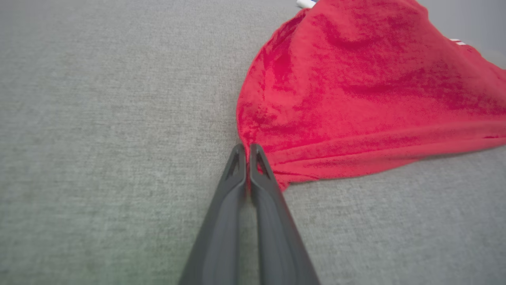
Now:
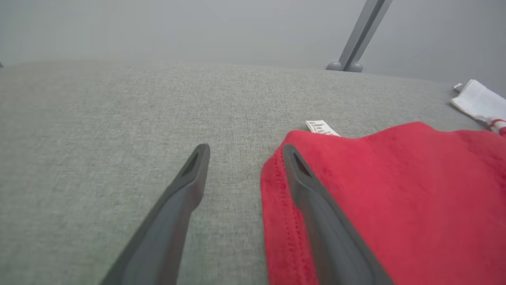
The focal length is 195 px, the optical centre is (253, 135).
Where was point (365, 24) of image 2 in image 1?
out of view
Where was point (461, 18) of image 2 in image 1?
out of view
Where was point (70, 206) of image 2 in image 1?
[65, 19]
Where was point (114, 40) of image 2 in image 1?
out of view
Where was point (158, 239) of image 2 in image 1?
on the gripper
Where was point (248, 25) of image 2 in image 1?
out of view
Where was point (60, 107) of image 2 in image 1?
out of view
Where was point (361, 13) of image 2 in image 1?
out of view
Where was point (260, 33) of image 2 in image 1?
out of view
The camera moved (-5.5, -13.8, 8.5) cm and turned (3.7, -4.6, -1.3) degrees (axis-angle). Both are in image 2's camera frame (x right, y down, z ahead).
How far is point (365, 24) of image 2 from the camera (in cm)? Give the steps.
Same point in image 1: out of view, so can't triangulate
Depth by eye ≈ 47.1 cm
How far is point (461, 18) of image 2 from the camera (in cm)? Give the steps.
Same point in image 1: out of view, so can't triangulate
Depth by eye ≈ 45.1 cm
